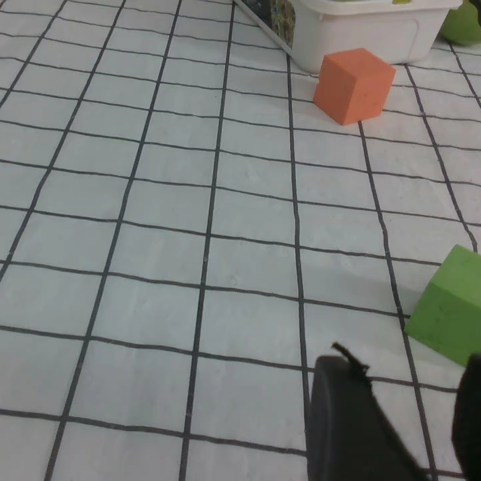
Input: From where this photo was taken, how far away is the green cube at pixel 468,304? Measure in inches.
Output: It's roughly 9.9 in from the lens.
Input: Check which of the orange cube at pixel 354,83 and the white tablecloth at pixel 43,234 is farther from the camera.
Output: I'd go with the orange cube.
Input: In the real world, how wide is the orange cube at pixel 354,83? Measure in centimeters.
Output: I'd say 4.8 cm.
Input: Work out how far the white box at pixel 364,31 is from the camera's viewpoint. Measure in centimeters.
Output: Estimated at 43.9 cm.
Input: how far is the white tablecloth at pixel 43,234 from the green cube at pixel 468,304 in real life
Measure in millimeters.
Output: roughly 198 mm
